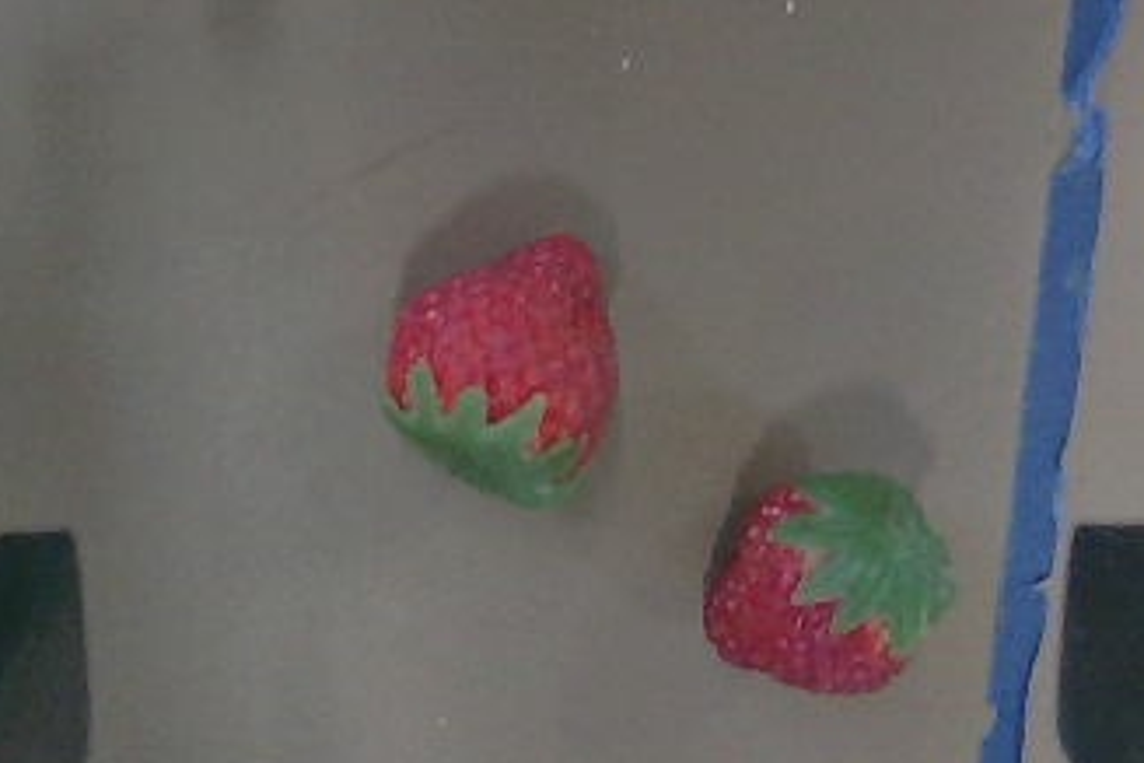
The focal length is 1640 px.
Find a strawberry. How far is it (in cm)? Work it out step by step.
Pixel: (505, 351)
Edges: (481, 270), (522, 501)
Span in pixels = sqrt((522 - 481)^2 + (501 - 270)^2) = 235 px
Actual span: about 3.1 cm
Depth = focal length * actual span / span in pixels = 1640 * 3.1 / 235 = 21.6 cm
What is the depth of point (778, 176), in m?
0.244
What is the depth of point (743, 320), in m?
0.250
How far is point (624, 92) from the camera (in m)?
0.233
